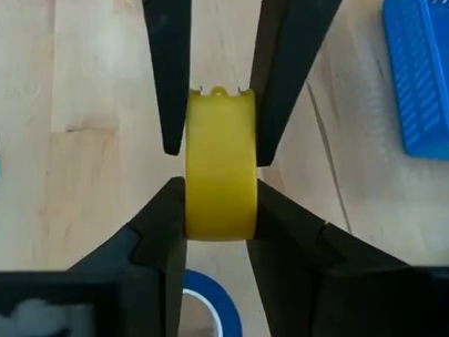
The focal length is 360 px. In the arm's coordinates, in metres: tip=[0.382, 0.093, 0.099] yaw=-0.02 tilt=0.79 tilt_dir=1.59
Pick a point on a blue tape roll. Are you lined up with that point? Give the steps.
Blue tape roll: at (201, 287)
Spot straight below the gripper: (222, 197)
Gap right in the picture ≈ -0.008 m
Gap up in the picture ≈ -0.023 m
Picture right, in the arm's axes = (cos(yaw), sin(yaw)) = (cos(-0.02), sin(-0.02)) = (1.000, -0.020)
Picture up, in the arm's axes = (-sin(yaw), cos(yaw)) = (0.020, 1.000)
Move = gap right × picture right + gap up × picture up = -0.008 × (1.000, -0.020) + (-0.023) × (0.020, 1.000) = (-0.008, -0.023) m
New position = tip + move = (0.382, 0.093) + (-0.008, -0.023) = (0.374, 0.070) m
Length of the move = √((-0.008)² + (-0.023)²) = 0.024 m
Lined up (within 0.02 m)? 0.024 ≥ 0.02, so no
